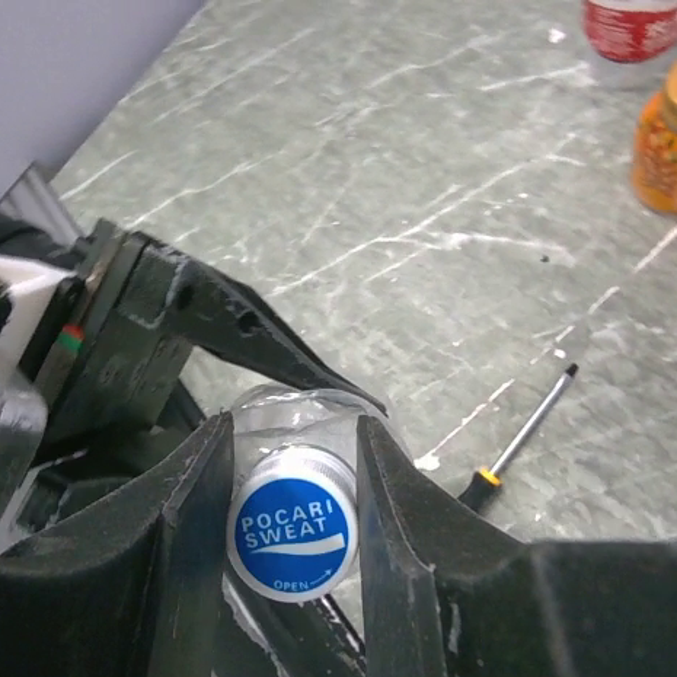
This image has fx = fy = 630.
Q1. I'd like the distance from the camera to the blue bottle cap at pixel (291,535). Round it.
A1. around 14 cm

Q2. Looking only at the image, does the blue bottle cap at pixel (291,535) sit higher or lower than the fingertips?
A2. lower

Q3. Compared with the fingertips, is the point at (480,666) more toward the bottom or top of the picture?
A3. bottom

